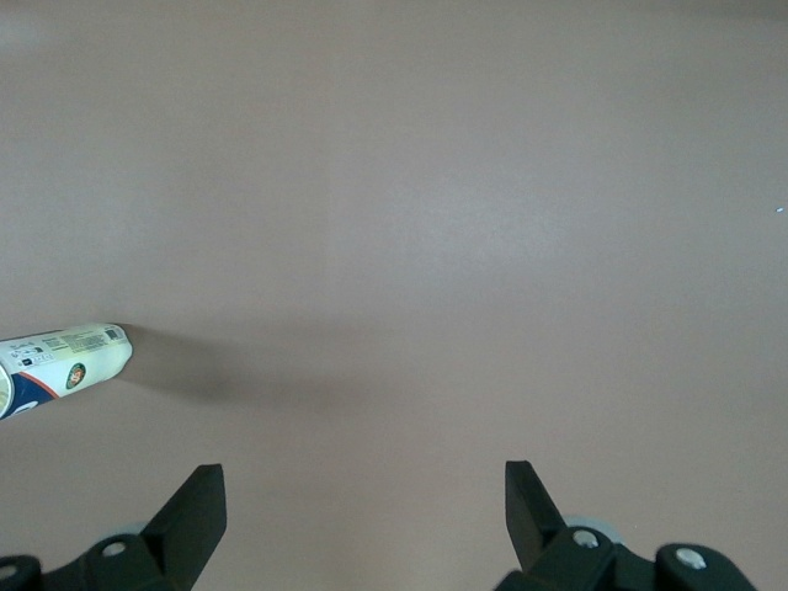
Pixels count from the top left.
<question>Distance of the can from the gripper fingertips in centimetres? Roughly is fine. Format: JSON</question>
<answer>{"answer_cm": 44}</answer>
